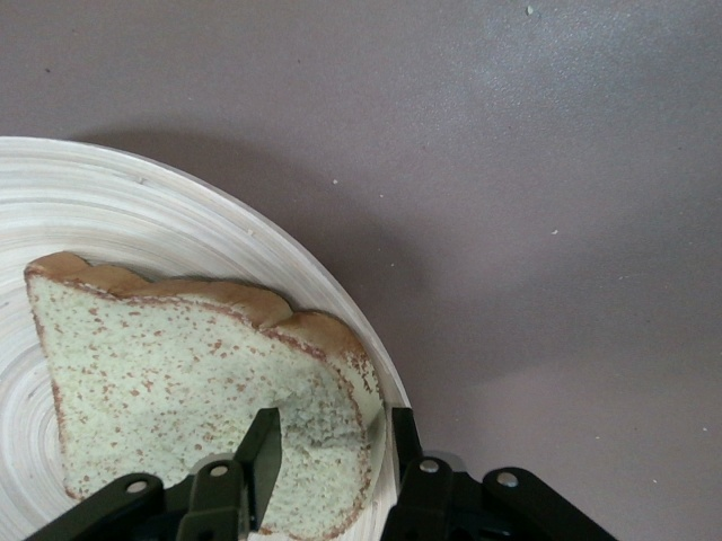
The distance between the lens and the spot at (405, 404) is 6.4 inches.
In the real scene, the spot at (556, 395) and the spot at (588, 444) are separated by 1.1 inches, point to point.
In the real scene, the spot at (405, 404) and the spot at (385, 87) are separated by 4.8 inches, point to point.
The Euclidean distance from the spot at (332, 321) to the spot at (481, 355) measures 2.9 inches.
